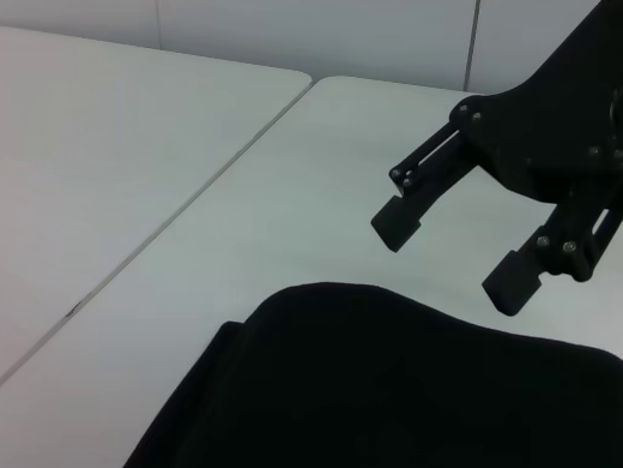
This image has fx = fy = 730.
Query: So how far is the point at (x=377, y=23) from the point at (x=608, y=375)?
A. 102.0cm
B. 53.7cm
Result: B.
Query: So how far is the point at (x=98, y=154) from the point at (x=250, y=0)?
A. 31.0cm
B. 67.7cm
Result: A.
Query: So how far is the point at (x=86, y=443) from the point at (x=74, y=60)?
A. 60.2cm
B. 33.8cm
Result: A.
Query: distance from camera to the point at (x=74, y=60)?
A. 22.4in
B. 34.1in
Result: B.
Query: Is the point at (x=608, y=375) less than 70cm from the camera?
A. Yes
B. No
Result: A.
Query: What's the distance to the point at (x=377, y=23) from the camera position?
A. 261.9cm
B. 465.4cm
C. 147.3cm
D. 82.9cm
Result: D.
